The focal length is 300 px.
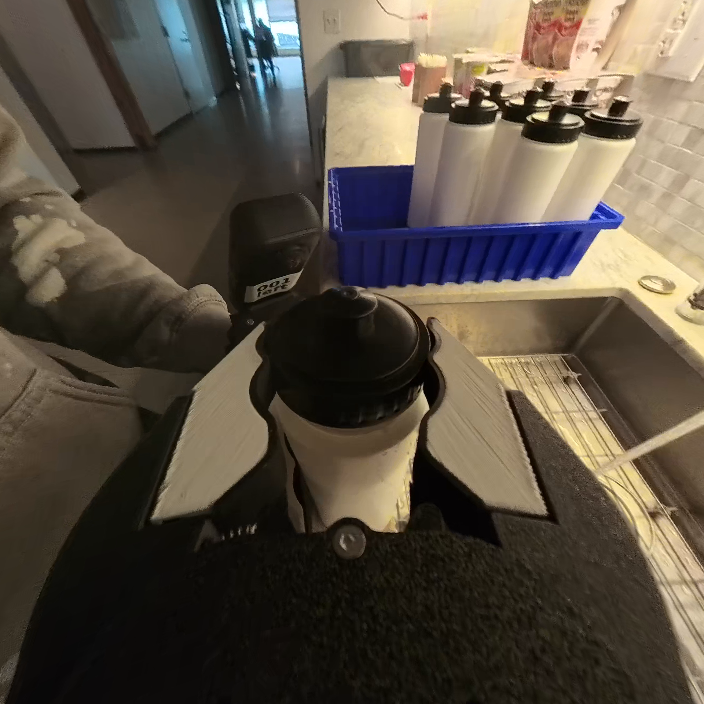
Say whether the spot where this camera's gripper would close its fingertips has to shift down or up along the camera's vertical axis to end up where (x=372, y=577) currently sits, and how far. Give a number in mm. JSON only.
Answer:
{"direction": "down", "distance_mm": 51}

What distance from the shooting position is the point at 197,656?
0.040 m

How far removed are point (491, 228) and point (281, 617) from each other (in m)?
0.464

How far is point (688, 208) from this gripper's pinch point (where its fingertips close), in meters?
0.687

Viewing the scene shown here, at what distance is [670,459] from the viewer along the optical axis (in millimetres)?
425

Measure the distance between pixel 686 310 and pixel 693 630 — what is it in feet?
1.290

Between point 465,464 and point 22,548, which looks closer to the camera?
point 465,464

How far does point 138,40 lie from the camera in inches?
152.20

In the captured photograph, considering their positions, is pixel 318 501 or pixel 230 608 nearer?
pixel 230 608

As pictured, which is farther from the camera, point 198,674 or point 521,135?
point 521,135

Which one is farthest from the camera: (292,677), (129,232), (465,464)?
(129,232)

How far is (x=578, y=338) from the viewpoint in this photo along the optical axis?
0.567 metres

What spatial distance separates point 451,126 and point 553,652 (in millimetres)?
540

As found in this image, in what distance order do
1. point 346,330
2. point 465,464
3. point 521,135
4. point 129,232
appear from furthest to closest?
1. point 129,232
2. point 521,135
3. point 346,330
4. point 465,464

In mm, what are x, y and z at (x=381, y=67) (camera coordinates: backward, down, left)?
(-2129, -2049, -210)

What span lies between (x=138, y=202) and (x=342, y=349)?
3703 millimetres

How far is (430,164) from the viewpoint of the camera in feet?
1.625

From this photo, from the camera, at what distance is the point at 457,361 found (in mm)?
105

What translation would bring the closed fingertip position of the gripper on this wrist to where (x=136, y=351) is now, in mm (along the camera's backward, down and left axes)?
(-115, 14, 195)

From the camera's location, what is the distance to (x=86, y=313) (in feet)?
0.800

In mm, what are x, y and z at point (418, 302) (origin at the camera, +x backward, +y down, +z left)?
(-482, -80, -109)

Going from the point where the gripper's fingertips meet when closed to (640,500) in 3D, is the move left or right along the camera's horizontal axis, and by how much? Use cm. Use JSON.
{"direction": "right", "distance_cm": 41.6}

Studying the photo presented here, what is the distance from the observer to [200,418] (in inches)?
3.19

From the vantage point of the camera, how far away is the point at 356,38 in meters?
2.242

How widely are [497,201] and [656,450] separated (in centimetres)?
44.5

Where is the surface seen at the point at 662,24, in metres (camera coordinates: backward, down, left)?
(-0.511, -0.566, -0.537)

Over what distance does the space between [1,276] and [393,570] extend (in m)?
0.328
